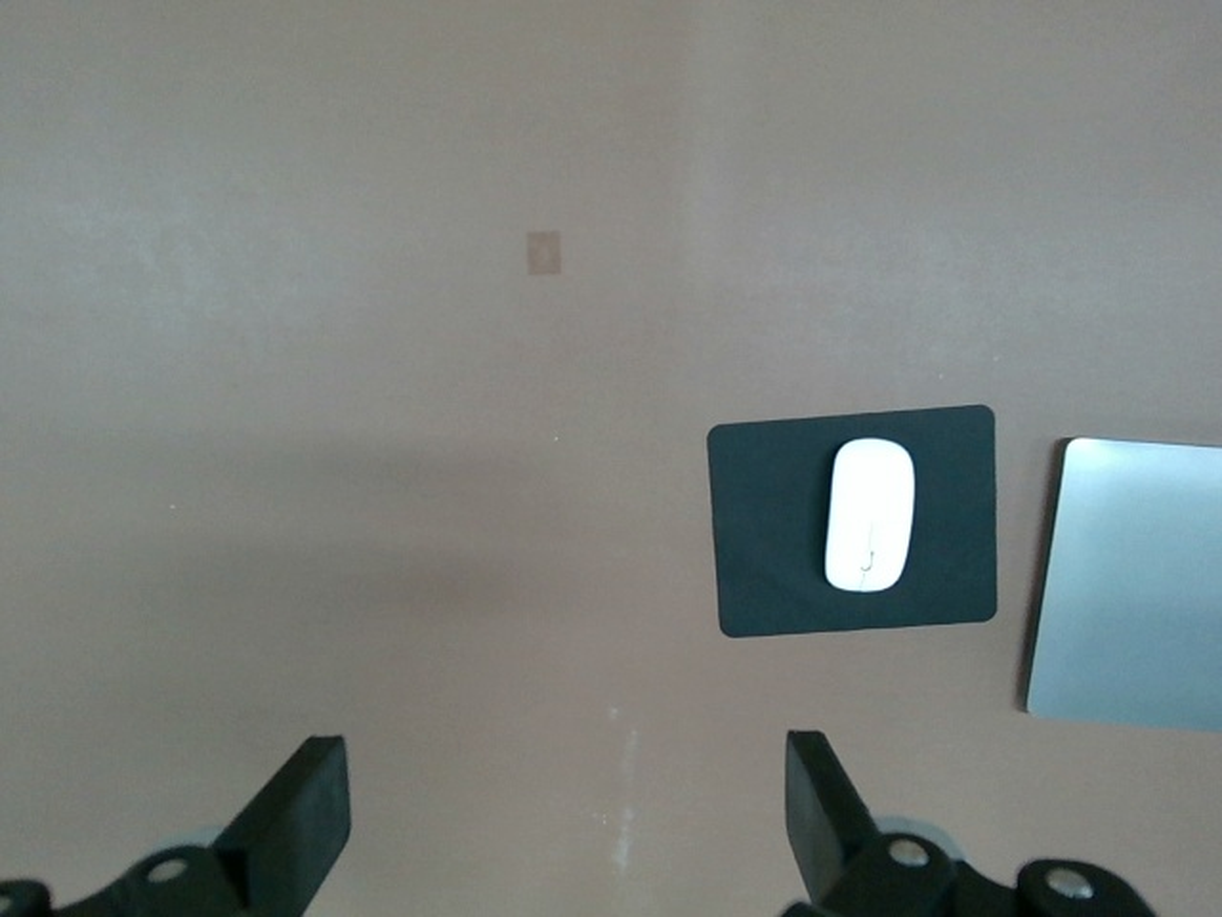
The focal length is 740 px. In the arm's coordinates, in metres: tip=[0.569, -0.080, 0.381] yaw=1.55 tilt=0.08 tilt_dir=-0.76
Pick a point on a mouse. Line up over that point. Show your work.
Mouse: pixel (869, 514)
Where the gripper would land: (633, 471)
Offset right in the picture ≈ 0.170 m
Offset up in the picture ≈ -0.030 m
Picture right, in the arm's axes = (cos(yaw), sin(yaw)) = (cos(1.55), sin(1.55)) = (0.021, 1.000)
Picture up, in the arm's axes = (-sin(yaw), cos(yaw)) = (-1.000, 0.021)
Move = offset right × picture right + offset up × picture up = 0.170 × (0.021, 1.000) + (-0.030) × (-1.000, 0.021) = (0.034, 0.169) m
New position = tip + move = (0.569, -0.080) + (0.034, 0.169) = (0.603, 0.089) m
Length of the move = √(0.034² + 0.169²) = 0.172 m
Lined up already (within 0.02 m)? 0.172 ≥ 0.02, so no
